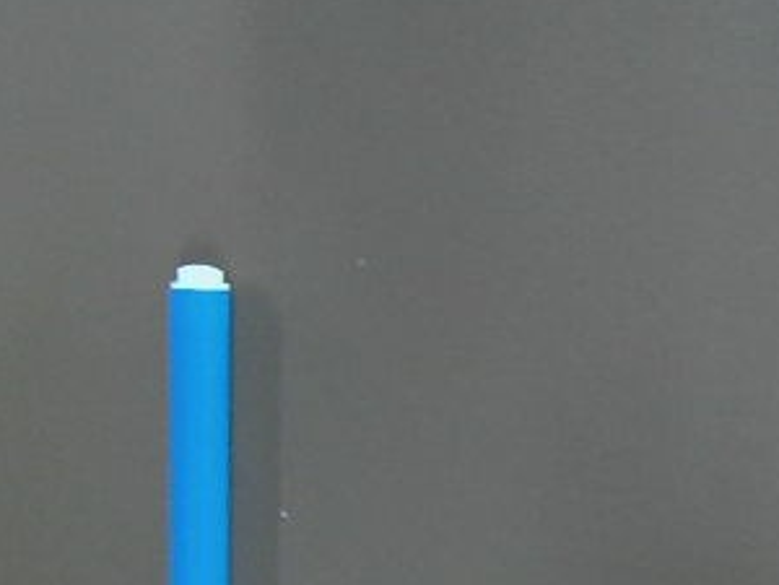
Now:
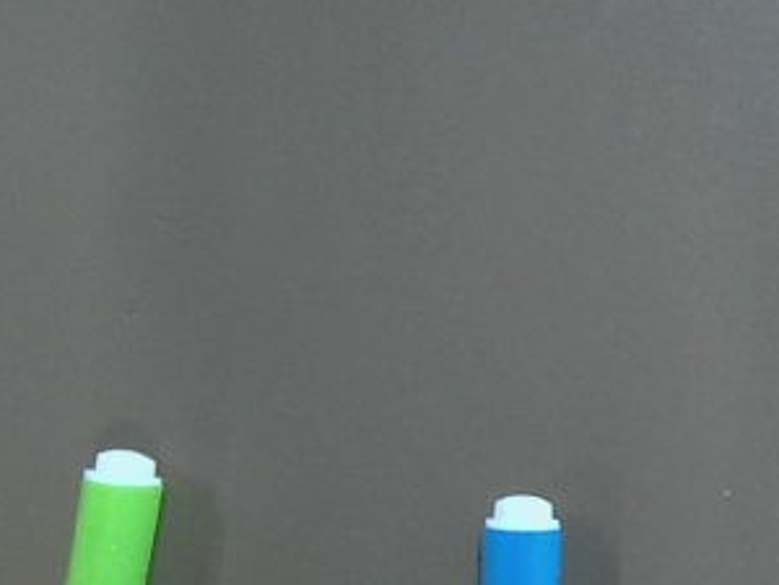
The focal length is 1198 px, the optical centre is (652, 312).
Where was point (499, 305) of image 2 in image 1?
[184, 115]
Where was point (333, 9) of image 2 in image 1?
out of view
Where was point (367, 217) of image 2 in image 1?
[81, 46]
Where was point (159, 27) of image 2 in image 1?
out of view
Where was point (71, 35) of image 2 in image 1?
out of view
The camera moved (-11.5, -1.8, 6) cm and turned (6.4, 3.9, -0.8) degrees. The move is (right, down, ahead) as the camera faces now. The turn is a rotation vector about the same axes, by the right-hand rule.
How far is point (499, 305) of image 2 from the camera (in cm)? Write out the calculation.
In image 1: (184, 115)
Lens distortion: small
Corrected for the turn = (184, 115) rotated by (-6.4, -3.9, 0.8) degrees = (96, 240)
Shift in x = 96 − 499 = -403 px
Pixels from centre = 96 − 652 = -556 px
Depth = (focal length × move right − pixels from centre × move ahead) / shift = (1198 × (-11.5) − (-556) × 6) / (-403) = (-13777 − (-3336)) / (-403) = -10441 / (-403) = 25.9 cm
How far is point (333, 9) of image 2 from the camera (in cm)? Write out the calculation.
In image 1: out of view, so can't triangulate
Estimated depth ≈ 26.7 cm
